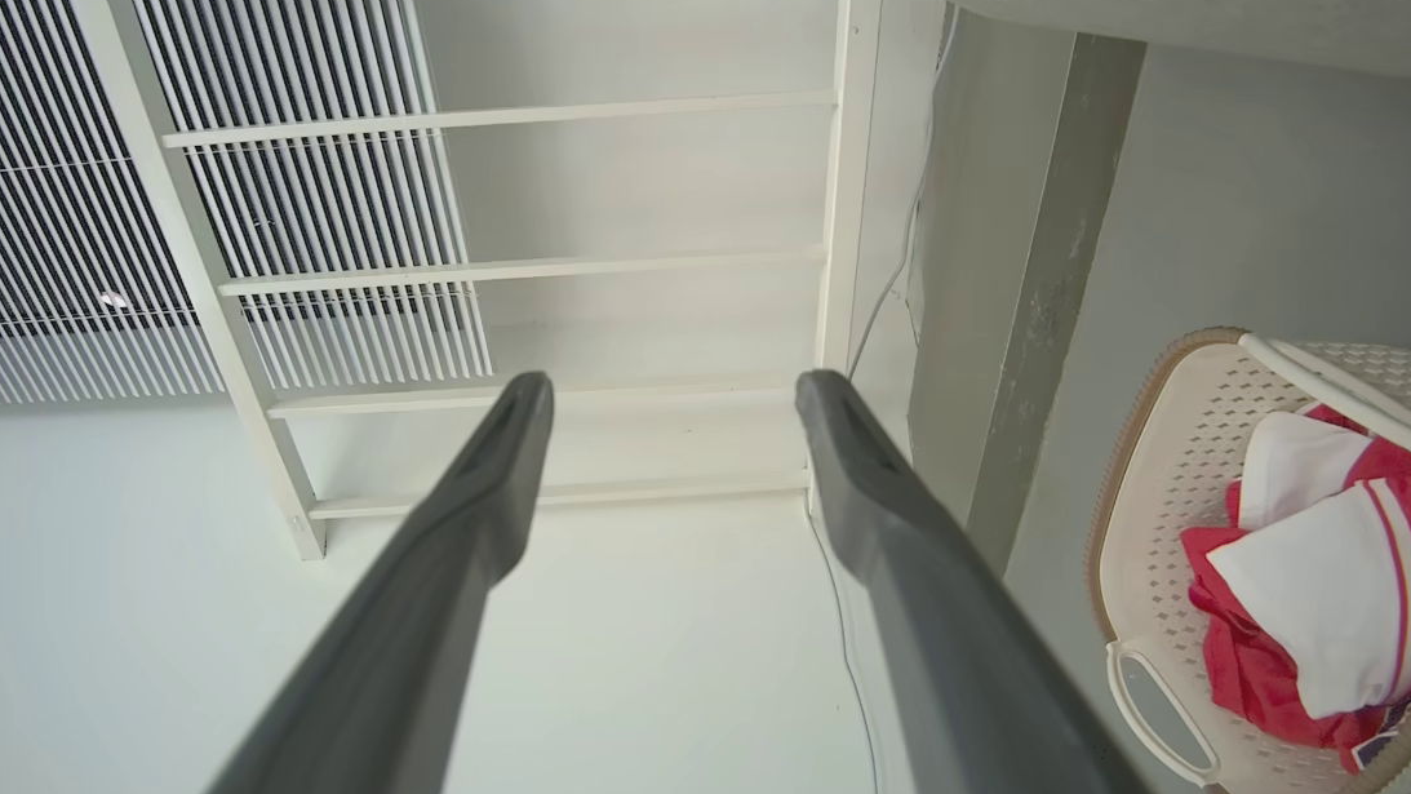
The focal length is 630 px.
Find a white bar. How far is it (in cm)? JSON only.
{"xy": [797, 98], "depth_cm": 75.3}
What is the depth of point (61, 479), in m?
1.15
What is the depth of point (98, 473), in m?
1.15
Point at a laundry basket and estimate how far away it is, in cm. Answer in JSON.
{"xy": [1233, 376], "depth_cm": 42.2}
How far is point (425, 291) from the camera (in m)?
0.95
